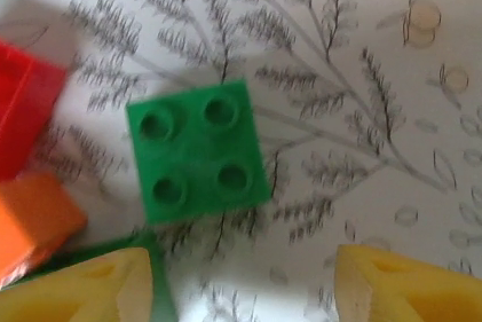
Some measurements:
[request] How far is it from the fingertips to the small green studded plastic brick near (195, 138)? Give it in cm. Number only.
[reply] 3.3
